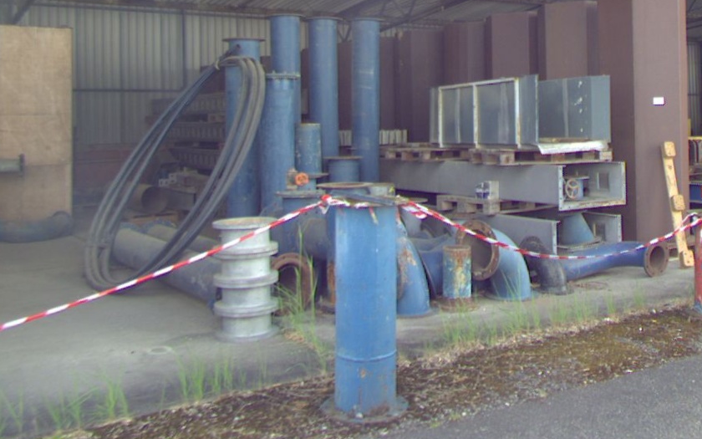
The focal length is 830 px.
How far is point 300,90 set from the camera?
346 inches

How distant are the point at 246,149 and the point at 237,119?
38.3 inches

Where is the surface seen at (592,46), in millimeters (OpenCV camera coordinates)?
(2658, -1809, 8827)

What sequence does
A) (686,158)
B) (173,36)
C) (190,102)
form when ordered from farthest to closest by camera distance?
(173,36) → (190,102) → (686,158)

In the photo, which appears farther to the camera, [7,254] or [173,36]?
[173,36]

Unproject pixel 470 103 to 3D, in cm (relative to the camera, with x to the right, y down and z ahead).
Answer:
(123, -114, 841)

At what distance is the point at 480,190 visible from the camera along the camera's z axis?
27.1ft

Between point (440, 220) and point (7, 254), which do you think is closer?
point (440, 220)

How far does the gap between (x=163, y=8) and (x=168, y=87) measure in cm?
173

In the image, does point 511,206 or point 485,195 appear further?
point 511,206

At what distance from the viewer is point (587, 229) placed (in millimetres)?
7736

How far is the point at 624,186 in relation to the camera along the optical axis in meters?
7.81

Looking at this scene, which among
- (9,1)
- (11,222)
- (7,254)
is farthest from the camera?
(9,1)

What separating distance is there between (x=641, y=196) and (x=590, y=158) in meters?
0.77

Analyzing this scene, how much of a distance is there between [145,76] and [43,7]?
2523 millimetres

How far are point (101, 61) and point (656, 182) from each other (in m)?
13.5

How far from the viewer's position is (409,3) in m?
20.5

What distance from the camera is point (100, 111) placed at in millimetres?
18369

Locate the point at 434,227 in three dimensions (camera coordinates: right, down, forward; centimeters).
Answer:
(93, 8, 915)

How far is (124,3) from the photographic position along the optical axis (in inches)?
722

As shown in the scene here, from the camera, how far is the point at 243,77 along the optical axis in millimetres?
7437

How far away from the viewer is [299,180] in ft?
27.4

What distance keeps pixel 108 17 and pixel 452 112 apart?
11.9 metres
